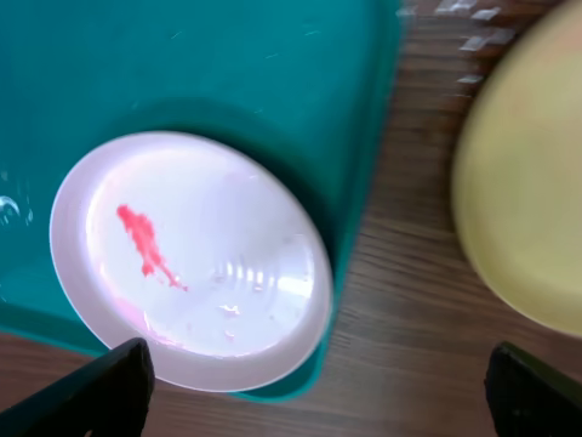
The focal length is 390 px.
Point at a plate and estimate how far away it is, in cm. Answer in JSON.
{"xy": [190, 255], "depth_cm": 26.1}
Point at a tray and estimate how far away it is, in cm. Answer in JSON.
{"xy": [261, 74], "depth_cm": 21.5}
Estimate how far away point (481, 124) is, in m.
0.20
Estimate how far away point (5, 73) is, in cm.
23.8
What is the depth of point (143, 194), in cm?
24.8
